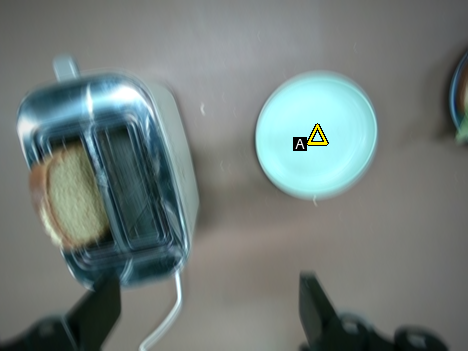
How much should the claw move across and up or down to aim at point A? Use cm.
right 15.6 cm / up 8.4 cm
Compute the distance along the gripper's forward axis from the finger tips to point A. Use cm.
approx. 35.6 cm
